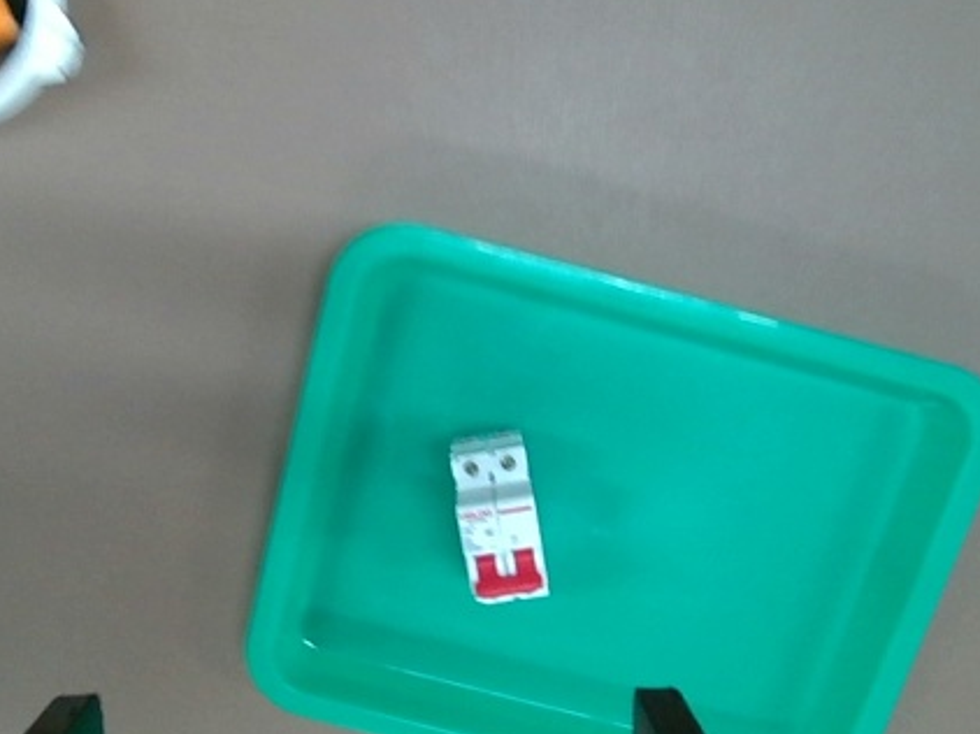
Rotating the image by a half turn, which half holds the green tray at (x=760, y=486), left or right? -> Left
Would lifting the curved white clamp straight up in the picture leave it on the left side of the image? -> Yes
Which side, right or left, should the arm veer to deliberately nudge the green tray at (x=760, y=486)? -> Right
